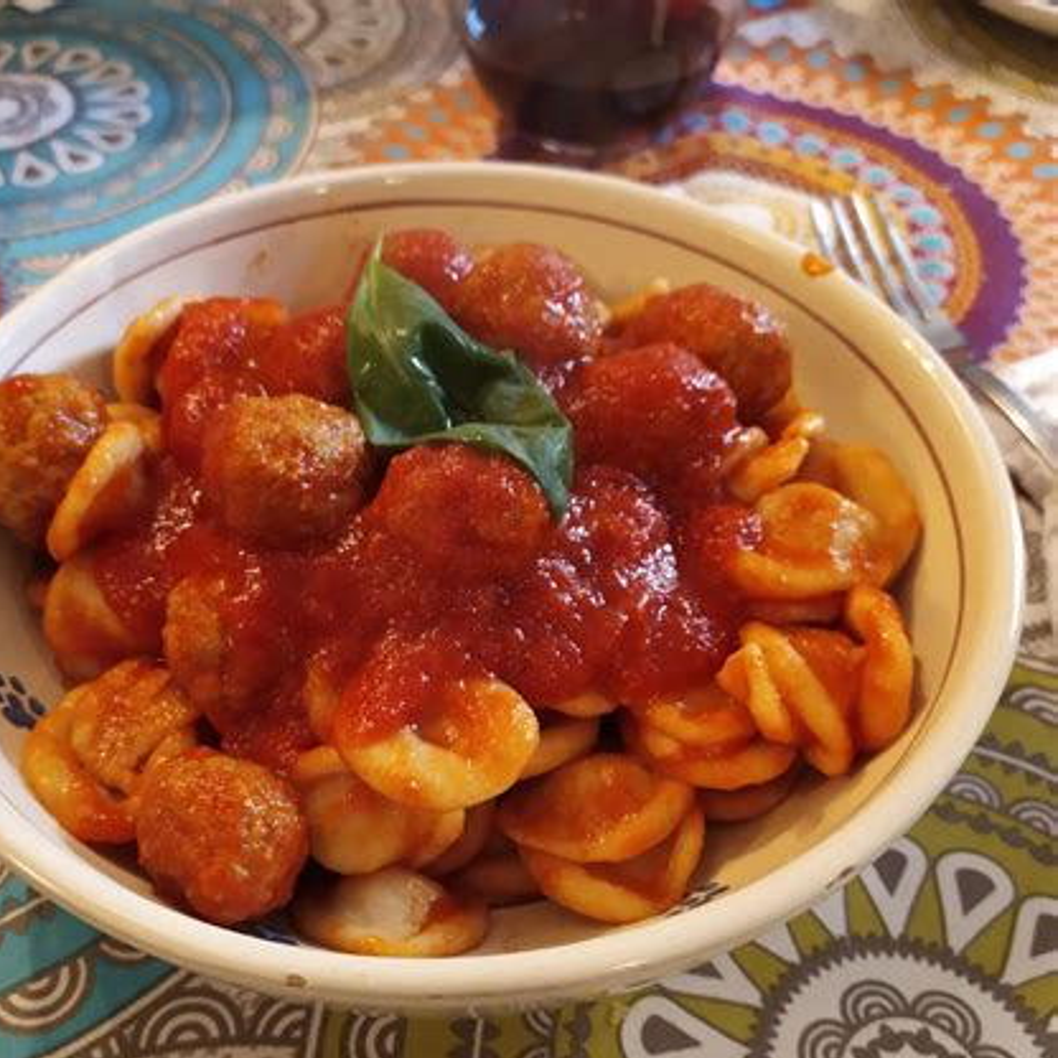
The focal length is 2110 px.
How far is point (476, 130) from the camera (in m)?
0.622
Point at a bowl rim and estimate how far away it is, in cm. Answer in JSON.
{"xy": [471, 967], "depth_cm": 34.4}
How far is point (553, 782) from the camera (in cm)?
39.3
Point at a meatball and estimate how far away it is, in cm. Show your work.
Pixel: (464, 509)
Opposite edges: (382, 484), (545, 537)
Size in pixels = √((545 − 382)² + (537 − 484)²) = 171 px
True size ≈ 3.1 cm
Distance = focal length × true size ÷ size in pixels = 2110 × 3.1 ÷ 171 = 38.3 cm
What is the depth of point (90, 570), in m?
0.416
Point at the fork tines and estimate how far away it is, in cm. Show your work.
Pixel: (871, 250)
Opposite edges: (825, 202), (932, 319)
Size in pixels = √((932 − 825)² + (319 − 202)²) = 159 px
True size ≈ 4.1 cm
Distance = focal length × true size ÷ size in pixels = 2110 × 4.1 ÷ 159 = 54.4 cm
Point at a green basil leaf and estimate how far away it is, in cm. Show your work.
Pixel: (448, 382)
Opposite edges: (352, 311), (570, 476)
Size in pixels = √((570 − 352)² + (476 − 311)²) = 273 px
True size ≈ 5.3 cm
Distance = focal length × true size ÷ size in pixels = 2110 × 5.3 ÷ 273 = 41.0 cm
